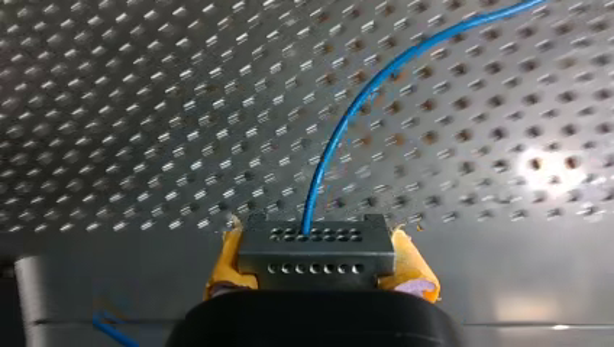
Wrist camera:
1. Which is the far one, point column 16, row 70 or point column 504, row 31?
[1] point column 504, row 31
[2] point column 16, row 70
2
2. Work out how far point column 513, row 116 is from the camera's viewpoint.
[1] 28 mm
[2] 262 mm
[3] 59 mm
[4] 125 mm
2
3. Find the depth of point column 97, row 180.
[1] 299 mm
[2] 1398 mm
[3] 647 mm
1
